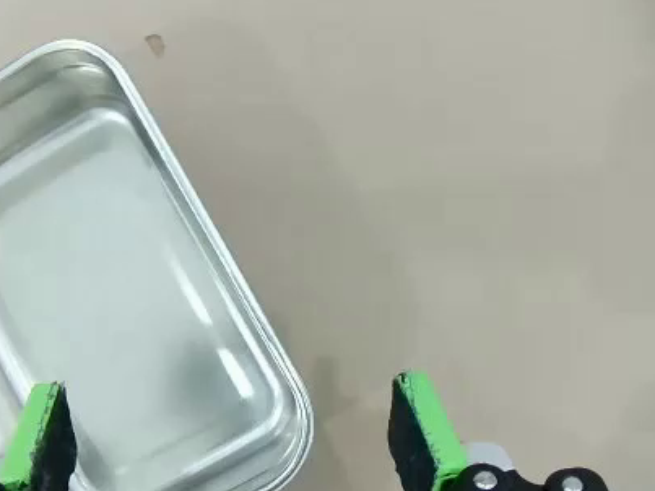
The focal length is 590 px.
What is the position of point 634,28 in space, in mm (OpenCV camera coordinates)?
(165, -112, 270)

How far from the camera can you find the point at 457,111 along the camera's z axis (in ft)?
0.850

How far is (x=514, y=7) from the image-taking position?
0.872ft

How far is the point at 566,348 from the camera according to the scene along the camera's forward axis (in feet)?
0.831

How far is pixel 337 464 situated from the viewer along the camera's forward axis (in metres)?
0.241

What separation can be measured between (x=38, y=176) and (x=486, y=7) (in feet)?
0.747

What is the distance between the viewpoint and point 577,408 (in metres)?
0.251

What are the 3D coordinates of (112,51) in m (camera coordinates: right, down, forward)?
(-0.099, -0.092, 0.253)

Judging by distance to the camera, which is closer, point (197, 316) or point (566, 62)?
point (197, 316)

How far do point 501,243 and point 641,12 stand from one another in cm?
15.5

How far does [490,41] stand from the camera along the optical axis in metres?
0.263

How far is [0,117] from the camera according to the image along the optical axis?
0.714 feet

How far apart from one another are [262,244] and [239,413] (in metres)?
0.073

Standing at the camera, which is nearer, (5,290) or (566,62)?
(5,290)

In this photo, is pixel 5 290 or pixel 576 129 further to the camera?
pixel 576 129

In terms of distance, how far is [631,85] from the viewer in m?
0.266

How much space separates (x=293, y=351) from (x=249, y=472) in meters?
0.053

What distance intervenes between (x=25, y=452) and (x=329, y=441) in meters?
0.158

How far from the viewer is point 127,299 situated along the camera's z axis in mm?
243

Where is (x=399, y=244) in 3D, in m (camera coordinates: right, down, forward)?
(0.031, 0.000, 0.252)
